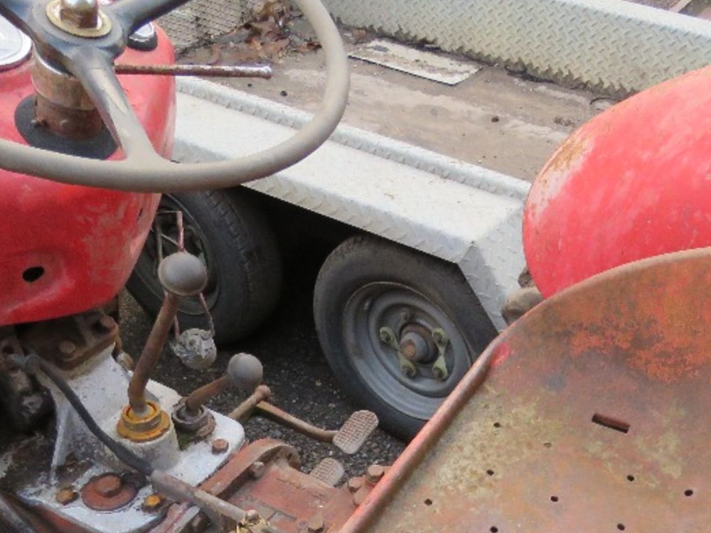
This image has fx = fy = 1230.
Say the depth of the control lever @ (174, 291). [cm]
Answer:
I'd say 120.3 cm.
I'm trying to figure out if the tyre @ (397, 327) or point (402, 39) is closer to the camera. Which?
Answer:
It looks like the tyre @ (397, 327) is nearer.
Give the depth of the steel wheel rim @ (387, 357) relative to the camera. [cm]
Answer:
207.2 cm or so.
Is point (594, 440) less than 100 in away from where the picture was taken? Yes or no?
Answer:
Yes
